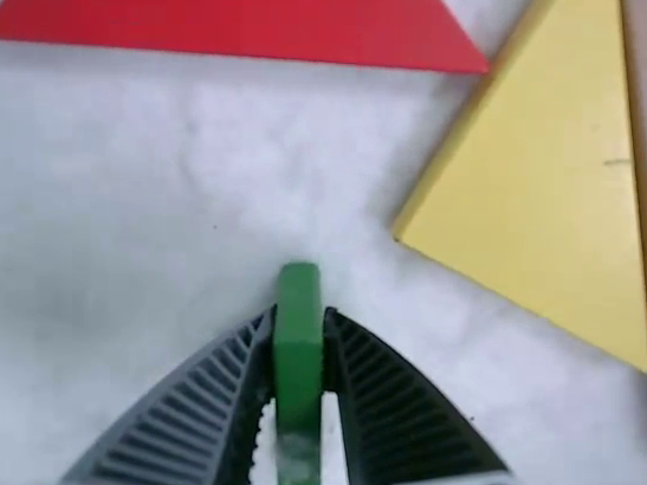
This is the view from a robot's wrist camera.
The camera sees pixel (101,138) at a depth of 112 millimeters.
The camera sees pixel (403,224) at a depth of 112 millimeters.
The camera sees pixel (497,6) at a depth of 102 millimeters.
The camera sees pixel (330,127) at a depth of 111 millimeters.
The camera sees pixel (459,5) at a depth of 102 millimeters.
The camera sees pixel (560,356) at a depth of 134 millimeters.
